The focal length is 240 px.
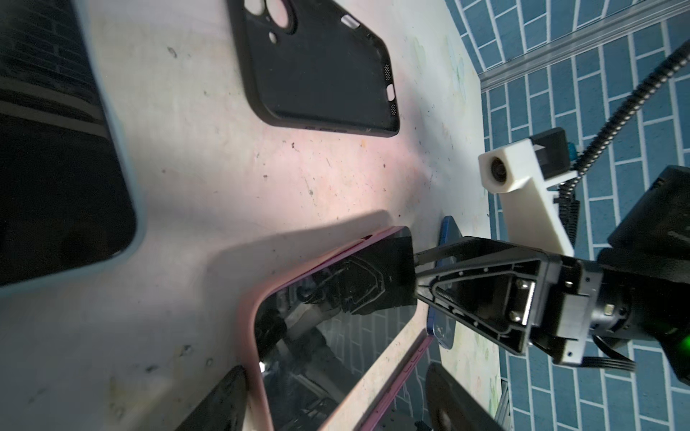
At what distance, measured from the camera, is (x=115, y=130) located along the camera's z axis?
0.07 metres

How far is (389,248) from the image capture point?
6.54 inches

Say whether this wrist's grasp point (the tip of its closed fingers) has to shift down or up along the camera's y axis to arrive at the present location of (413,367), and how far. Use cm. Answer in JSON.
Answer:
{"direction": "down", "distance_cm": 5.8}

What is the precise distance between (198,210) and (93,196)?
3.2cm

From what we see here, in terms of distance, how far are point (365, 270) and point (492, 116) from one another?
71.0cm

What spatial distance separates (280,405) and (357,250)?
0.262 ft

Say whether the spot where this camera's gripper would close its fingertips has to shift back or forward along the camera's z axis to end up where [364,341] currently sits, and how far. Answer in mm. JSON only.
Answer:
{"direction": "forward", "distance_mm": 55}

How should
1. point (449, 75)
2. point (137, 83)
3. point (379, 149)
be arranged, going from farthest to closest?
point (449, 75)
point (379, 149)
point (137, 83)

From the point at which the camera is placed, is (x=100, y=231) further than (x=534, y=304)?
No

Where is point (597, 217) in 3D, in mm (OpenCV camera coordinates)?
(556, -36, 512)

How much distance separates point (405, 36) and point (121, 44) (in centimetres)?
27.5

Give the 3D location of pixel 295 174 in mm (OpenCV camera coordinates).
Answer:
(-23, -32, 136)

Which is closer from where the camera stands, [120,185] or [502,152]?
[120,185]

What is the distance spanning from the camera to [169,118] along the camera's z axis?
9.1cm

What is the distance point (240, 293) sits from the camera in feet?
0.35

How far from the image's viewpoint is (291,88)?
5.19 inches

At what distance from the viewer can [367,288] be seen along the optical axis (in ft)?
0.50

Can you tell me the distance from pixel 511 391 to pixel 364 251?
0.73 m

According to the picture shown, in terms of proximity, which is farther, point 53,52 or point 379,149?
point 379,149

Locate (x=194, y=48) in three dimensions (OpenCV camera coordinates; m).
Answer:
(-0.058, -0.072, 0.100)

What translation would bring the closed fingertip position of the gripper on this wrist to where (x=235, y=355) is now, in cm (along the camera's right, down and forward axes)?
(-4.3, -0.3, 1.1)

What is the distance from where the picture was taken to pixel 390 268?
166 millimetres

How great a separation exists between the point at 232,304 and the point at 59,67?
8.6cm

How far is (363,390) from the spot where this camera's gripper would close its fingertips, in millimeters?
95

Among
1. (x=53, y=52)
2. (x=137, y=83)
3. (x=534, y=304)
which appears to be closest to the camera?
(x=53, y=52)

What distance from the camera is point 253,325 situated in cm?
9.6

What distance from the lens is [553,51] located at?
0.55m
